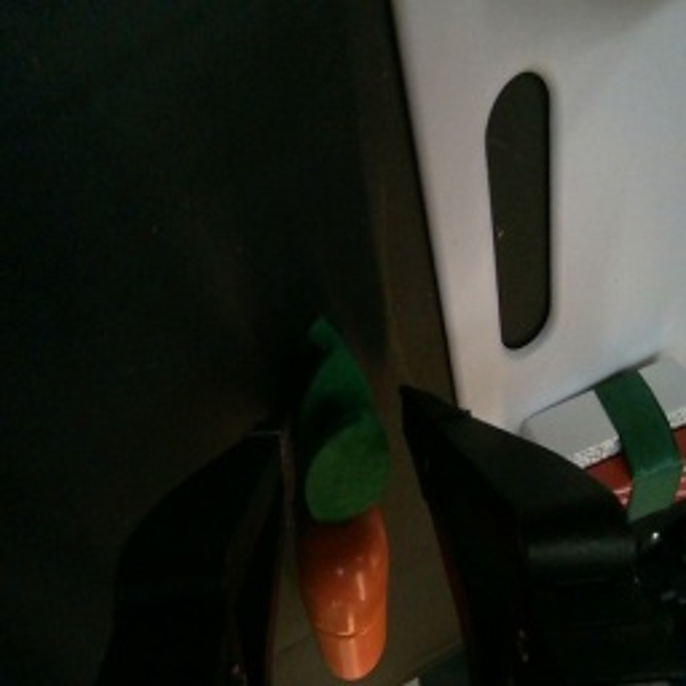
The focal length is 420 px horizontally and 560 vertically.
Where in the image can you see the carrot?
[349, 585]

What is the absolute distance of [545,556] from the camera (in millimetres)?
71

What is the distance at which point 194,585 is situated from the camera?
0.227ft

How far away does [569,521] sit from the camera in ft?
0.24

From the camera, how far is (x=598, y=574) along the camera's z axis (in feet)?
0.24
